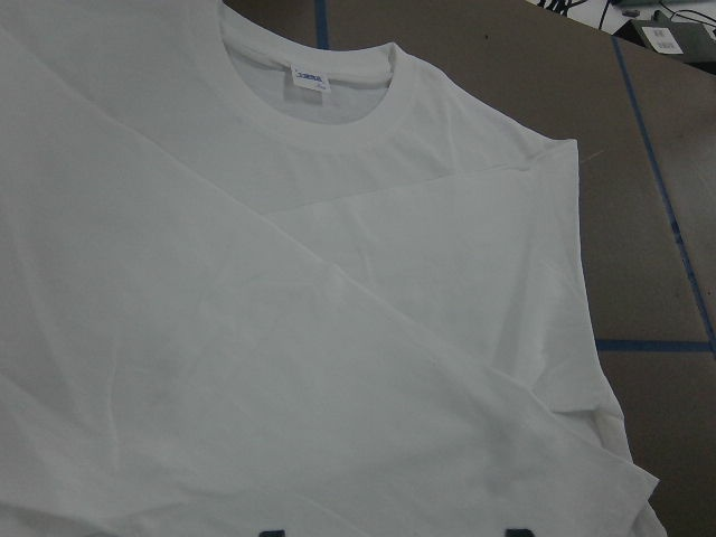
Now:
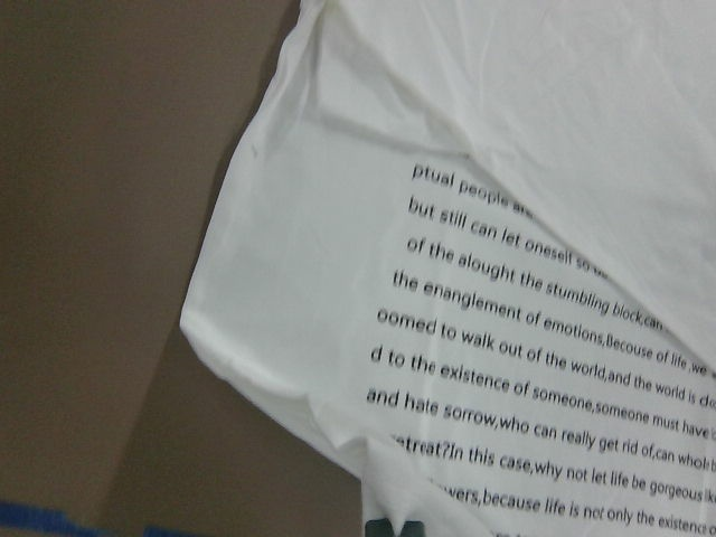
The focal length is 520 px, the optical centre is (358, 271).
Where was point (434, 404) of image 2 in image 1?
out of view
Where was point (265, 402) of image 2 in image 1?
out of view
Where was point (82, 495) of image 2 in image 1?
out of view
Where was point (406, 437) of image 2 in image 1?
out of view
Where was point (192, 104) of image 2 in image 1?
out of view
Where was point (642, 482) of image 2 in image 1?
out of view
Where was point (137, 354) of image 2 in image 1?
out of view
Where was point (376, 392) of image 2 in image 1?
out of view
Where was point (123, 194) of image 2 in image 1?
out of view
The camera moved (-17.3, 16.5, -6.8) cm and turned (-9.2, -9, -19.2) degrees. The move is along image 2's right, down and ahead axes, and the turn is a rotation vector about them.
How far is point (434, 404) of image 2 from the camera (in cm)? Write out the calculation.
Match in image 1: out of view, so can't triangulate
Depth by eye ≈ 29.0 cm
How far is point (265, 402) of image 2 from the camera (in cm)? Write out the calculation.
Match in image 1: out of view, so can't triangulate
Depth by eye ≈ 27.6 cm
